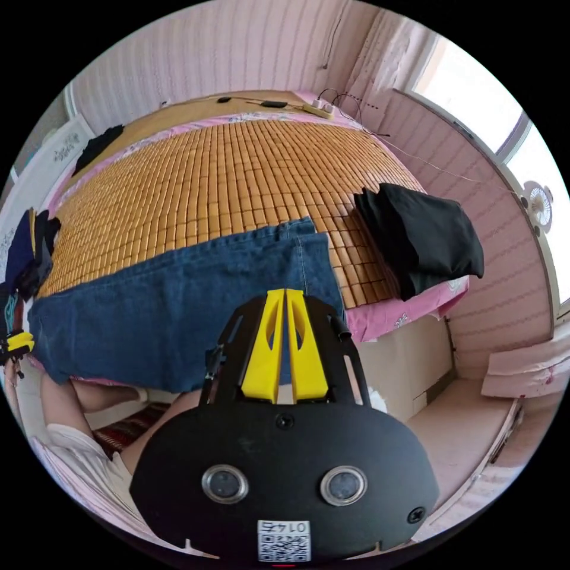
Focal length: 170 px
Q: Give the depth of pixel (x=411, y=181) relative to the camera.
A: 53.7 cm
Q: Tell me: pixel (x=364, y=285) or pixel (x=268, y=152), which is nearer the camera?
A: Pixel (x=364, y=285)
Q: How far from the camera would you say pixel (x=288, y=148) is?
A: 47.4 cm
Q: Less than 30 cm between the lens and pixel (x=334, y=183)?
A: No
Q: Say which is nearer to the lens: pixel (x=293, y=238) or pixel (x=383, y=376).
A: Pixel (x=293, y=238)
